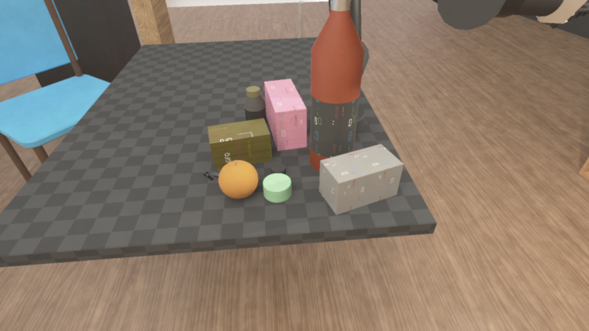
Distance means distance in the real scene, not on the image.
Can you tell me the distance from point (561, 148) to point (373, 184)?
1.794 m

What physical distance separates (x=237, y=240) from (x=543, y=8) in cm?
57.5

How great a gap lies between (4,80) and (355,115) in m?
1.443

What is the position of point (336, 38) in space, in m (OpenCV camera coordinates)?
(0.065, -0.196, 0.516)

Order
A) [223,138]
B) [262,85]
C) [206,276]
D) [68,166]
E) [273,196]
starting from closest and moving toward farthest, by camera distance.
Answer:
[273,196] → [223,138] → [68,166] → [262,85] → [206,276]

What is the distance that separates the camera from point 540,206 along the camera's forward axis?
1457mm

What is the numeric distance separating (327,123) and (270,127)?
0.235 m

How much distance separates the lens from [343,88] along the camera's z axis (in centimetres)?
55.2

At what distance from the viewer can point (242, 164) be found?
23.15 inches

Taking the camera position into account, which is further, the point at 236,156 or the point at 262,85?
the point at 262,85

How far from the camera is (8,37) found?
1.271m

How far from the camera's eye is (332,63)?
1.729 feet

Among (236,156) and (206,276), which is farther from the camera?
(206,276)

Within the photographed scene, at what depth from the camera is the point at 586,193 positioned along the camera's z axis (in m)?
1.517

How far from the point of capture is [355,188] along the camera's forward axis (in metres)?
0.555

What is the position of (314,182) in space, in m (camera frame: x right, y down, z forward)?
(0.039, 0.032, 0.645)

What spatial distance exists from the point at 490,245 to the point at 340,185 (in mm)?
1059

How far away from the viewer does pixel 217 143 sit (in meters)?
0.641

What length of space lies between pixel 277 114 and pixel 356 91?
175mm

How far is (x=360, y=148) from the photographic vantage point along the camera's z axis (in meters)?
0.733

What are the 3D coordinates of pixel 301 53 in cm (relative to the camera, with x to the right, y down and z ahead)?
(2.5, -40.6, 121.1)

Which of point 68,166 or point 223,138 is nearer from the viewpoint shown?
point 223,138

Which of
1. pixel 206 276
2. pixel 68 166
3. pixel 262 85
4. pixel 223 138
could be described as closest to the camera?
pixel 223 138
